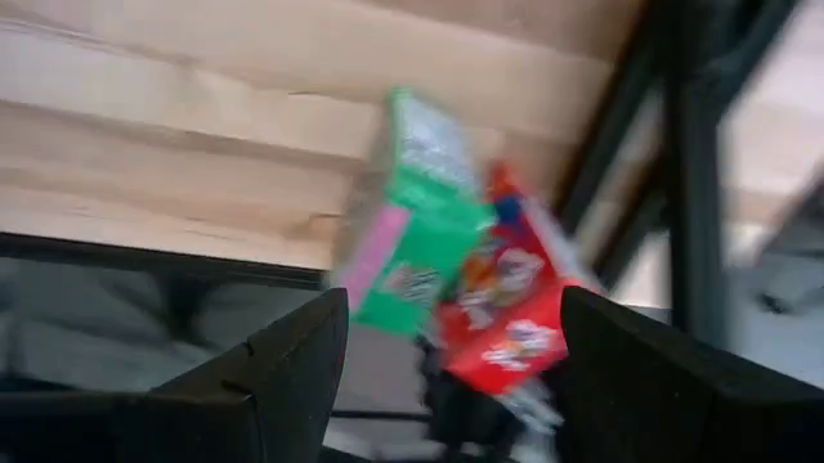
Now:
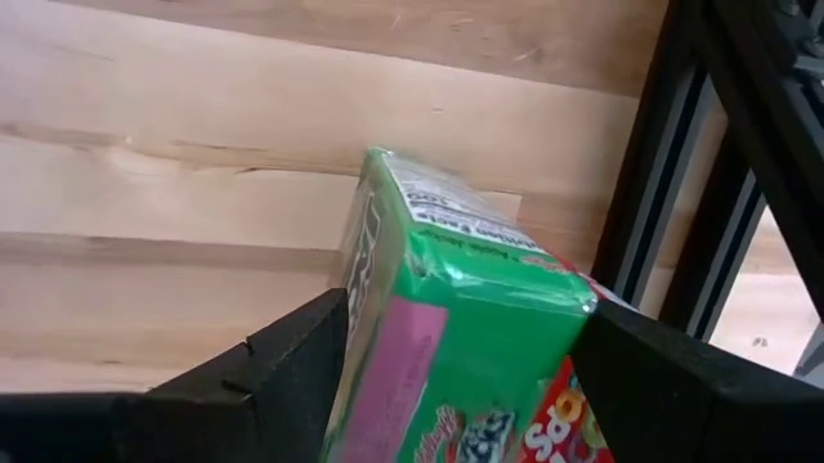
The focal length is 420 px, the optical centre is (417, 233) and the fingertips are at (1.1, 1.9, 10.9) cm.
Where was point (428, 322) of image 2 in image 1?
[398, 217]
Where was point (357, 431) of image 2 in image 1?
[356, 263]
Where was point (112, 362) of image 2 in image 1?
[198, 219]
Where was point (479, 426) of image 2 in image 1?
[423, 274]
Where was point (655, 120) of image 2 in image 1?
[619, 84]
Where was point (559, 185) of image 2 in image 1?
[536, 126]
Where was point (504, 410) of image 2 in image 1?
[436, 269]
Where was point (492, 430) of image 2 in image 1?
[430, 277]
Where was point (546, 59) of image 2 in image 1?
[532, 26]
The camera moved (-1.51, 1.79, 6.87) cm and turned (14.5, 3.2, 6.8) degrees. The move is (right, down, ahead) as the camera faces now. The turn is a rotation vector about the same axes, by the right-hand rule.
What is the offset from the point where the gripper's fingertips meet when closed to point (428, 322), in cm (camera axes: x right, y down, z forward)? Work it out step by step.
In image 1: (398, 217)
Lens distortion: small
Without the rotation = (398, 217) rotated by (-14.5, -3.2, -6.8) degrees = (378, 329)
Shift in x = 378 − 428 = -50 px
Pixels from centre = 378 − 417 = -39 px
Depth = (focal length × move right − pixels from centre × move ahead) ÷ shift = (420 × (-1.51) − (-39) × 6.87) ÷ (-50) = (-634.2 − (-267.93)) ÷ (-50) = -366.27 ÷ (-50) = 7.3 cm
Right of the camera = (x − centre x) × depth ÷ focal length = (428 − 417) × 7.3 ÷ 420 = 0.2 cm
Down from the camera = (y − centre y) × depth ÷ focal length = (322 − 233) × 7.3 ÷ 420 = 1.5 cm
Offset = (right, down, depth) − fingertips = (0.2, 1.5, 7.3) − (1.1, 1.9, 10.9) = (-0.9, -0.4, -3.6) cm
Between the fingers? maybe
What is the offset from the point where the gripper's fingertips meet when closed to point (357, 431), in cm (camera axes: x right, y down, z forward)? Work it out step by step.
In image 1: (356, 263)
Lens distortion: too large to triangulate
Estimated depth ≈ 8.9 cm
Right of the camera = (x − centre x) × depth ÷ focal length = (357 − 417) × 8.9 ÷ 420 = -1.3 cm
Down from the camera = (y − centre y) × depth ÷ focal length = (431 − 233) × 8.9 ÷ 420 = 4.2 cm
Offset = (right, down, depth) − fingertips = (-1.3, 4.2, 8.9) − (1.1, 1.9, 10.9) = (-2.4, 2.3, -2.0) cm
Between the fingers? maybe
